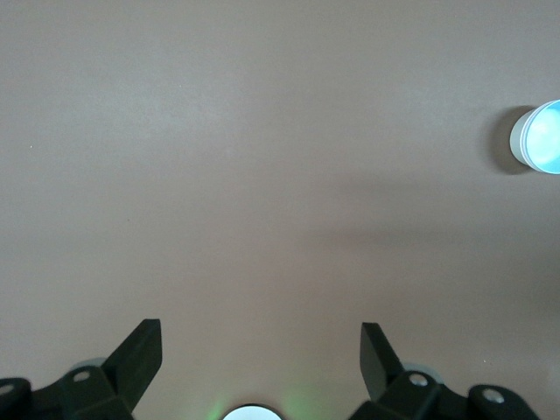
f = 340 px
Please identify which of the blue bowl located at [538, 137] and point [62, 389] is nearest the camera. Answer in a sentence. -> When the blue bowl located at [538, 137] and point [62, 389] are compared by distance to the camera, the closer is point [62, 389].
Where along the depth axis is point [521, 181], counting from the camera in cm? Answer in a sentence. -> Looking through the camera, point [521, 181] is about 60.4 centimeters away.
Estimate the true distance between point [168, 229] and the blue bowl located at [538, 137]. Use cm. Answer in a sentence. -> In the real scene, point [168, 229] and the blue bowl located at [538, 137] are separated by 65.7 centimeters, point to point.
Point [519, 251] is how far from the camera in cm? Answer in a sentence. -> The depth at point [519, 251] is 62.3 centimeters.
